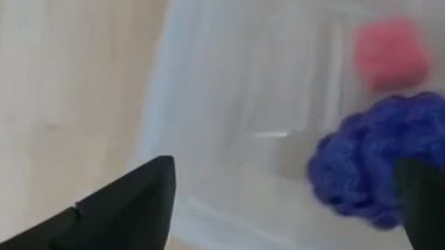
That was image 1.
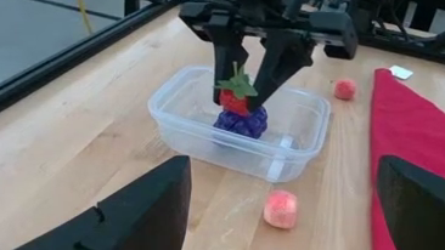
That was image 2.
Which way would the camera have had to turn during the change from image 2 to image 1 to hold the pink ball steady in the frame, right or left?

right

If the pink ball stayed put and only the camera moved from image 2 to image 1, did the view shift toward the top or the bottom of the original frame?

the bottom

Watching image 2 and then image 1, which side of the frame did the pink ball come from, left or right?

left

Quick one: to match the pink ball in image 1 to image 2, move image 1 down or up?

down

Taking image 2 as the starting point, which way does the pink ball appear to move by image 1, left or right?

right

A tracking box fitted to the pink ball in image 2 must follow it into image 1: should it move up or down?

up

